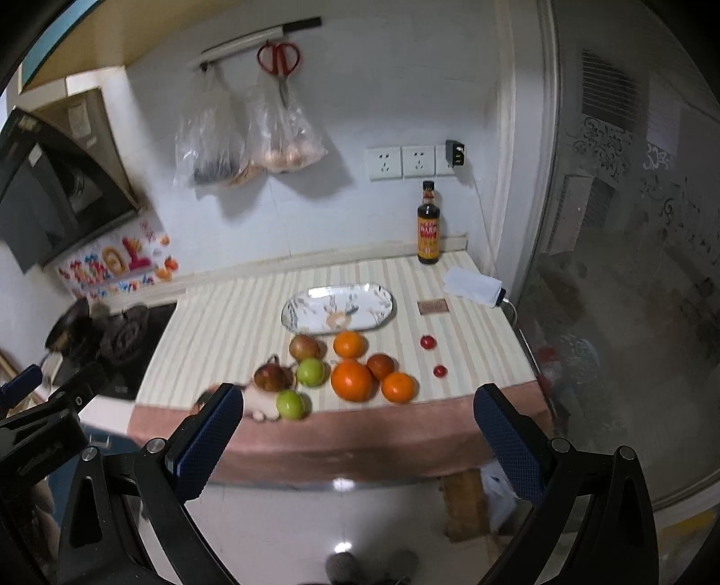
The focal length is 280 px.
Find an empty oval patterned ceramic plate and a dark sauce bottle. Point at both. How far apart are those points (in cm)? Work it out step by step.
Empty oval patterned ceramic plate: at (338, 308), depth ≈ 70.0 cm
Dark sauce bottle: at (427, 225), depth ≈ 70.7 cm
Offset in the image plane ≈ 32.1 cm
Depth offset = 70.7 - 70.0 = 0.7 cm
Straight-line distance = √(offset in the image plane² + depth offset²) = √(32.1² + 0.7²) = 32.1 cm
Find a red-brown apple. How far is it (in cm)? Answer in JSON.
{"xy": [270, 377], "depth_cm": 51.9}
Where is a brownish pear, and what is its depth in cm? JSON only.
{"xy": [305, 346], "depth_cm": 57.2}
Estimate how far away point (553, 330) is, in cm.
61.2
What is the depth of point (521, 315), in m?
0.771
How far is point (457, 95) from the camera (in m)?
0.509
